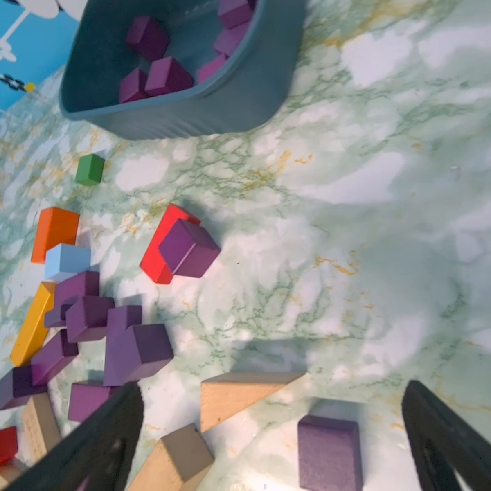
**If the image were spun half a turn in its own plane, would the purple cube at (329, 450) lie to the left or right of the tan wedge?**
Left

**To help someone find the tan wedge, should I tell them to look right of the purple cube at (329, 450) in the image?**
No

